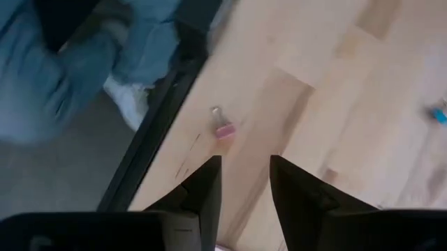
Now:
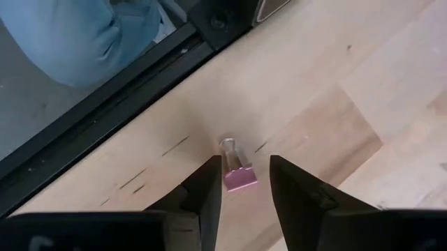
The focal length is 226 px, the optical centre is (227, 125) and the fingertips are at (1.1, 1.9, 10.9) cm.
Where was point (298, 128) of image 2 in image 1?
[260, 101]
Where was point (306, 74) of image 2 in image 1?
[253, 66]
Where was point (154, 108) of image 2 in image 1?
[176, 123]
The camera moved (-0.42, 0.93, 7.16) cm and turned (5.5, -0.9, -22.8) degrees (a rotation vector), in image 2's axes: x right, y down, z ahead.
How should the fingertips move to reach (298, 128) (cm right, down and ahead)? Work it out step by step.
Match in image 1: (260, 101)
Lens distortion: small
Corrected for the turn = (260, 101) rotated by (-5.5, 0.9, 22.8) degrees = (266, 138)
Parallax in x = 266 - 298 = -32 px
Pixels from centre = 266 - 227 = 39 px
Depth = (focal length * move right - pixels from centre * move ahead) / parallax = (226 * (-0.42) - 39 * 7.16) / (-32) = (-94.92 - 279.24) / (-32) = -374.16 / (-32) = 11.7 cm
Right of the camera = (x - centre x) * depth / focal length = (298 - 227) * 11.7 / 226 = 3.7 cm
Down from the camera = (y - centre y) * depth / focal length = (128 - 125) * 11.7 / 226 = 0.2 cm
From the fingertips = (right, down, depth) - fingertips = (3.7, 0.2, 11.7) - (1.1, 1.9, 10.9) = (2.6, -1.7, 0.8) cm
Would the fingertips close on that exact spot? maybe
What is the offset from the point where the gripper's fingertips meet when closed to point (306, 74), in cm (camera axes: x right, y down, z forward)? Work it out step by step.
Match in image 1: (253, 66)
Lens distortion: small
Corrected for the turn = (253, 66) rotated by (-5.5, 0.9, 22.8) degrees = (272, 103)
Parallax in x = 272 - 306 = -34 px
Pixels from centre = 272 - 227 = 45 px
Depth = (focal length * move right - pixels from centre * move ahead) / parallax = (226 * (-0.42) - 45 * 7.16) / (-34) = (-94.92 - 322.2) / (-34) = -417.12 / (-34) = 12.3 cm
Right of the camera = (x - centre x) * depth / focal length = (306 - 227) * 12.3 / 226 = 4.3 cm
Down from the camera = (y - centre y) * depth / focal length = (74 - 125) * 12.3 / 226 = -2.8 cm
From the fingertips = (right, down, depth) - fingertips = (4.3, -2.8, 12.3) - (1.1, 1.9, 10.9) = (3.2, -4.7, 1.4) cm
Would the fingertips close on that exact spot? no
